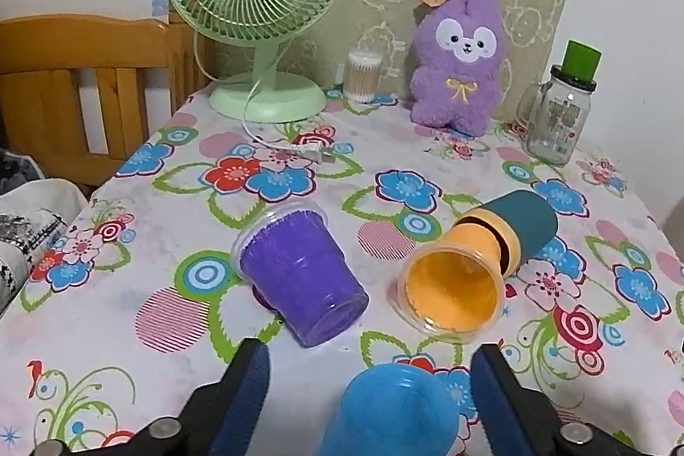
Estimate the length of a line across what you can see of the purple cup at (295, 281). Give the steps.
Real span ≈ 6.5 cm
Edges: (261, 302), (344, 254)
Apparent span = √((344 − 261)² + (302 − 254)²) = 96 px
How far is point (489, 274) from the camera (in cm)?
29.9
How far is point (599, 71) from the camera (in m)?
0.619
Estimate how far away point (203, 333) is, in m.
0.271
